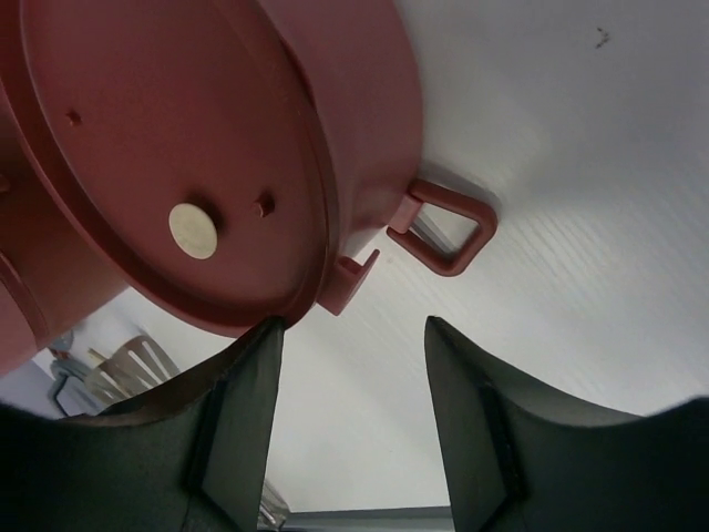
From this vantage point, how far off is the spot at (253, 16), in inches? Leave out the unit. 3.6
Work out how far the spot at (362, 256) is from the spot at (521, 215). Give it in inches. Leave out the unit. 3.1
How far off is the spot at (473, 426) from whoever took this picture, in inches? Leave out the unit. 3.5
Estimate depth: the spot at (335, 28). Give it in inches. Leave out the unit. 4.4
